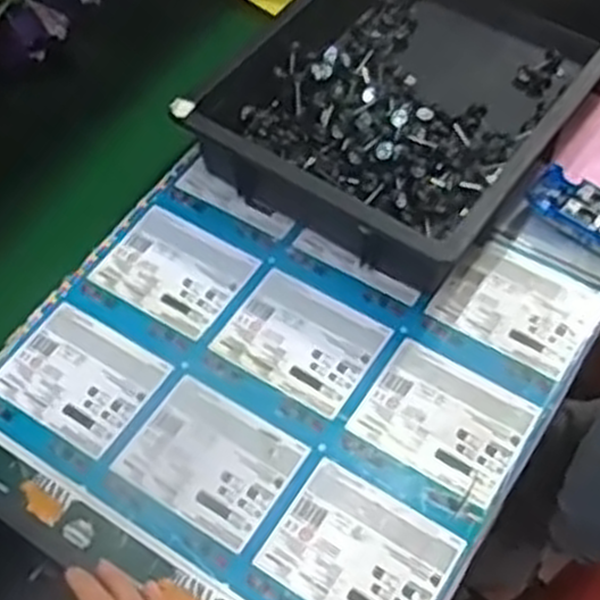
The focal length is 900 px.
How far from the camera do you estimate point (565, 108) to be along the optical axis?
0.855 metres

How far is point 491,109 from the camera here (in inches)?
38.32

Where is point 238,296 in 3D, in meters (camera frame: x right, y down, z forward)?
(-0.059, -0.004, 0.849)

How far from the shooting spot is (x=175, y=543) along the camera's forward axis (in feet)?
2.330

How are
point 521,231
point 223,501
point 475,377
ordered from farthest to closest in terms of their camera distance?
point 521,231
point 475,377
point 223,501

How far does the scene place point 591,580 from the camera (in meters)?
1.272

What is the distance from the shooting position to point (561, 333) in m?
0.827

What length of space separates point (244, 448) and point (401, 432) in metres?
0.135

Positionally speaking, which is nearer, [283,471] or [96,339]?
[283,471]

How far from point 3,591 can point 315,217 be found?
0.453 metres

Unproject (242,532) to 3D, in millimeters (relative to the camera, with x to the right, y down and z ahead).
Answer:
(-46, 186, 716)

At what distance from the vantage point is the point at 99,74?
1.044 metres

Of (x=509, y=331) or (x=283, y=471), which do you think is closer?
(x=283, y=471)

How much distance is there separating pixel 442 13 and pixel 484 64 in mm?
108

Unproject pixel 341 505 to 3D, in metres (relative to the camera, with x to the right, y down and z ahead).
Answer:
(0.034, 0.168, 0.734)

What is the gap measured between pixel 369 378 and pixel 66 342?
11.00 inches

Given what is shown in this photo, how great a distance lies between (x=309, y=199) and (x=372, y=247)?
0.079m

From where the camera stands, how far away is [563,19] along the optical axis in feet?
3.377

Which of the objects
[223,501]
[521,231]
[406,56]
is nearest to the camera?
[223,501]

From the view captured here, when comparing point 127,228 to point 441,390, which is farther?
point 127,228

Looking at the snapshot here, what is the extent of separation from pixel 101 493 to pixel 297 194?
1.138 ft

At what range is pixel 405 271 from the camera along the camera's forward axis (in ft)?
2.824

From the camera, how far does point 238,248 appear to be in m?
0.881
